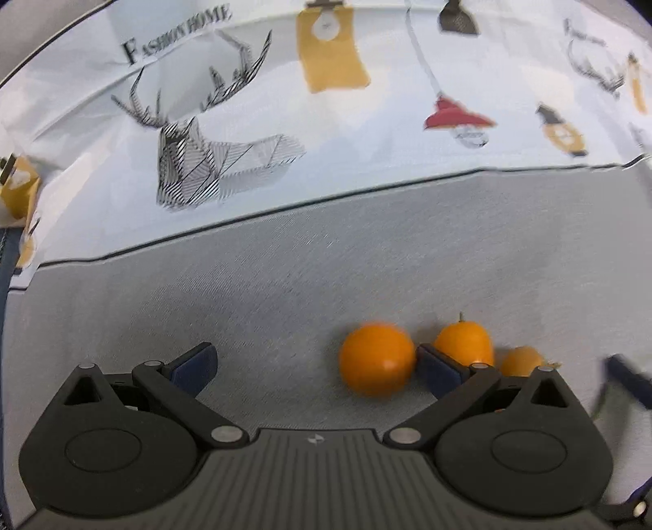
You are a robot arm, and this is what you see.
(1) I want to know how far the spot at pixel (x=326, y=128) is from the camera.
Solution: Seen from the camera, the spot at pixel (x=326, y=128) lies at a depth of 0.233 meters.
(2) What's the distance to the spot at pixel (x=532, y=382) from the camera position?
Solution: Looking through the camera, the spot at pixel (x=532, y=382) is about 0.074 meters away.
(3) Which one is more distant from the lens: the spot at pixel (x=275, y=405) or the spot at pixel (x=108, y=196)?
Solution: Seen from the camera, of the spot at pixel (x=275, y=405) and the spot at pixel (x=108, y=196) the further one is the spot at pixel (x=108, y=196).
(4) Taking 0.4 meters as the threshold, is the spot at pixel (x=230, y=208) beyond it from the camera?
Solution: no
